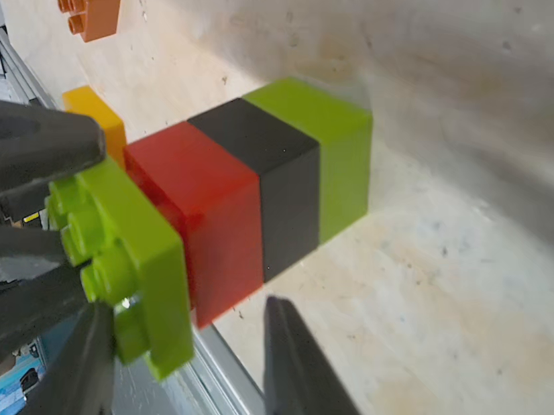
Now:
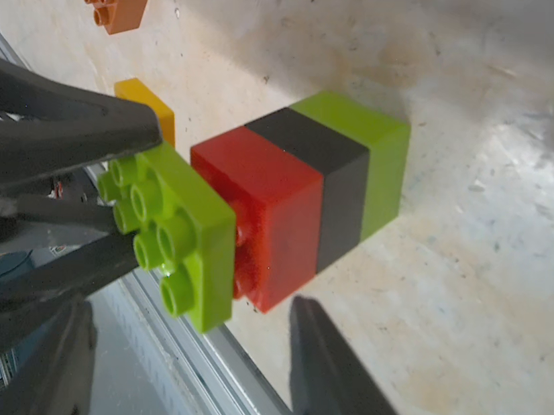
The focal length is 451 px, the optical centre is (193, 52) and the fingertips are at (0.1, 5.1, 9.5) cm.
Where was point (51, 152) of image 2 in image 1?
out of view
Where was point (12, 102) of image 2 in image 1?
out of view
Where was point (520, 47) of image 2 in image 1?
[444, 34]
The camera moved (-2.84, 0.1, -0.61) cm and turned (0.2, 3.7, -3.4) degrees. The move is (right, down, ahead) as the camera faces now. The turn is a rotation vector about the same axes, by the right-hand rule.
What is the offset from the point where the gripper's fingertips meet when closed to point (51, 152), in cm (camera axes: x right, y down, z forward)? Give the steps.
In image 1: out of view, so can't triangulate
Estimated depth ≈ 10.6 cm
Right of the camera ≈ -3.3 cm
Down from the camera ≈ 2.2 cm
From the fingertips = (right, down, depth) - fingertips = (-3.3, 2.2, 10.6) - (0.1, 5.1, 9.5) = (-3.4, -2.9, 1.1) cm
Between the fingers? no
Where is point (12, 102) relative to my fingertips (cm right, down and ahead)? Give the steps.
In image 1: out of view, so can't triangulate
Estimated depth ≈ 13.2 cm
Right of the camera ≈ -5.3 cm
Down from the camera ≈ 1.3 cm
From the fingertips = (right, down, depth) - fingertips = (-5.3, 1.3, 13.2) - (0.1, 5.1, 9.5) = (-5.4, -3.8, 3.7) cm
Between the fingers? no
